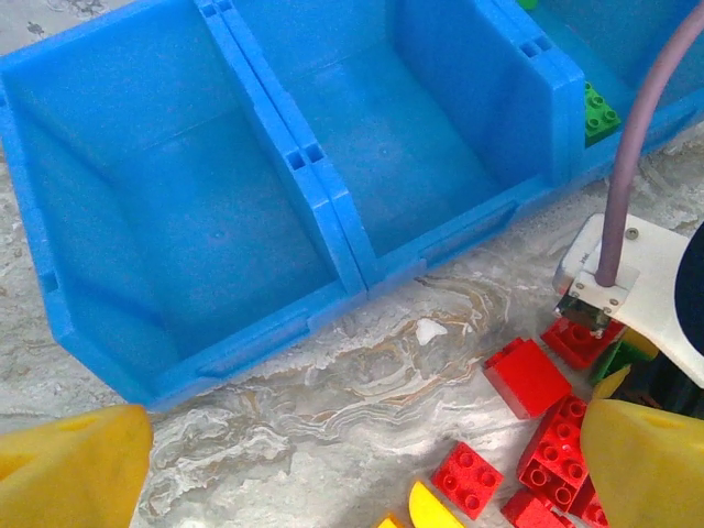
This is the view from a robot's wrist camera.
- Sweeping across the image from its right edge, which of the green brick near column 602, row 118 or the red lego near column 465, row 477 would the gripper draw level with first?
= the green brick
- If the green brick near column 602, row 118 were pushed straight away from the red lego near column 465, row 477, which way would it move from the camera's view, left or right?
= right
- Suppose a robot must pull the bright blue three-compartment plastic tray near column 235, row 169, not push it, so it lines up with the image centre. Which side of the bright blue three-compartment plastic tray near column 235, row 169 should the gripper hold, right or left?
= right
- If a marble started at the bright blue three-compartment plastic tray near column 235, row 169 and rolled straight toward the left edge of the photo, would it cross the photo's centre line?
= no
